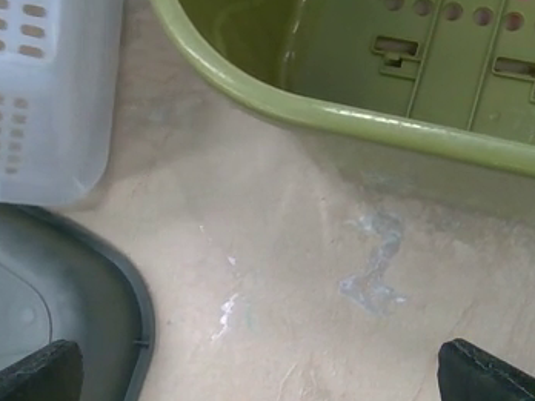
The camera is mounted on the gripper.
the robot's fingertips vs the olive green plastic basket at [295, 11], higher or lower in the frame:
lower
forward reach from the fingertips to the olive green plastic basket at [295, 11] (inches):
10
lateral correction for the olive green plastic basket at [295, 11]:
right
